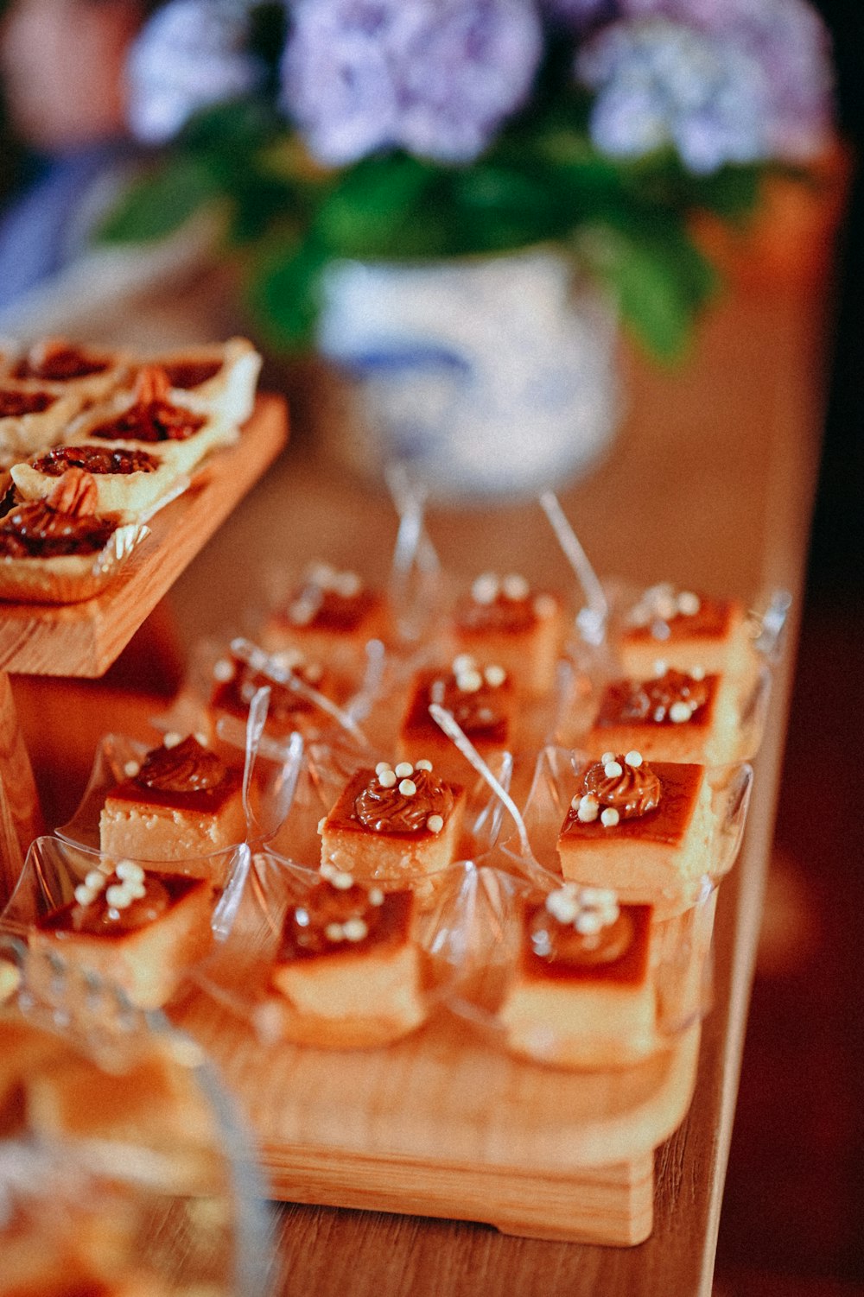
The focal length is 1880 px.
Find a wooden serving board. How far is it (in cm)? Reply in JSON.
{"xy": [457, 1129], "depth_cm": 51.8}
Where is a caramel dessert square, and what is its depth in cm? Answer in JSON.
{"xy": [131, 929], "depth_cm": 55.5}
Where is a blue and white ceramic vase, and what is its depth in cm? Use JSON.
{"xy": [473, 371], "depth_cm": 91.4}
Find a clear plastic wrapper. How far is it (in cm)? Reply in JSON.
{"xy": [572, 984], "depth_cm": 52.9}
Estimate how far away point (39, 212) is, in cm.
126.0
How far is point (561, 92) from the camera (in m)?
0.85
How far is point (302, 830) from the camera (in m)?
0.64
